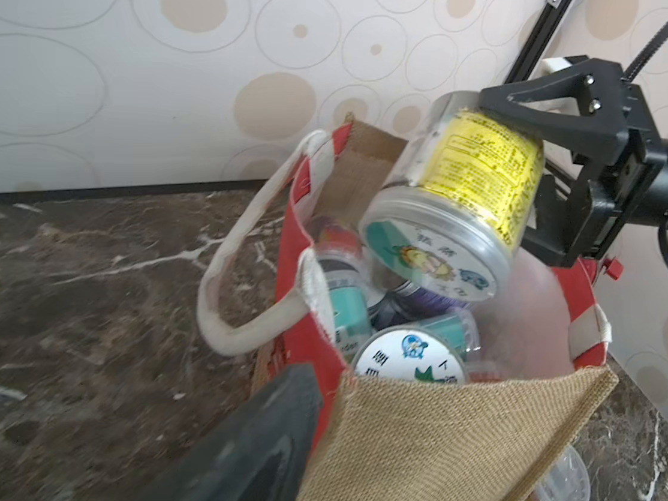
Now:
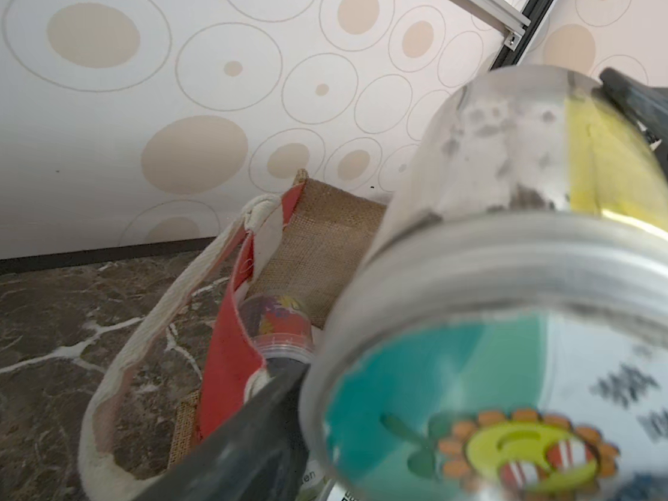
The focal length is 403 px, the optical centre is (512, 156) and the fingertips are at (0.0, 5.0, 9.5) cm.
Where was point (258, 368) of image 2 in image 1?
[308, 247]
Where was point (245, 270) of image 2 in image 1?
[304, 186]
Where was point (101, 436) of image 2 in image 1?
[210, 301]
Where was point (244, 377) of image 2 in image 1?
[299, 253]
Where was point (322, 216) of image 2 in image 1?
[368, 152]
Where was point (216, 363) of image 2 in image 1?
[284, 253]
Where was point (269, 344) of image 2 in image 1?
[326, 249]
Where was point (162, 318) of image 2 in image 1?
[246, 223]
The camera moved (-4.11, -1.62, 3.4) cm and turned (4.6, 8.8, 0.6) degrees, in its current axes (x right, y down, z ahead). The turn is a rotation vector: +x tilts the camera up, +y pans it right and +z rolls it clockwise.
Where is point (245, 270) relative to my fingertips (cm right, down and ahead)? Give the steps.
In image 1: (304, 186)
Lens distortion: small, but non-square pixels can throw off triangulation
Depth by eye ≈ 23.3 cm
Right of the camera ≈ -15.4 cm
Down from the camera ≈ 6.2 cm
Offset = (right, down, depth) − fingertips = (-15.4, 6.2, 23.3) − (0.0, 5.0, 9.5) = (-15.4, 1.2, 13.8) cm
Would the fingertips close on that exact spot? no
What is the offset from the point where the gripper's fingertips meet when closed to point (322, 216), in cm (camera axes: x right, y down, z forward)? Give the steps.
In image 1: (368, 152)
Lens distortion: small
Without the rotation = (368, 152) rotated by (-4.6, -8.8, -0.6) degrees = (293, 187)
Shift in x = 293 − 322 = -29 px
Pixels from centre = 293 − 512 = -219 px
Depth = (focal length × move right − pixels from centre × move ahead) / shift = (403 × (-4.11) − (-219) × 3.4) / (-29) = (-1656.33 − (-744.6)) / (-29) = -911.73 / (-29) = 31.4 cm
Right of the camera ≈ -14.8 cm
Down from the camera ≈ 4.4 cm
Offset = (right, down, depth) − fingertips = (-14.8, 4.4, 31.4) − (0.0, 5.0, 9.5) = (-14.8, -0.6, 21.9) cm
Would the fingertips close on that exact spot? no
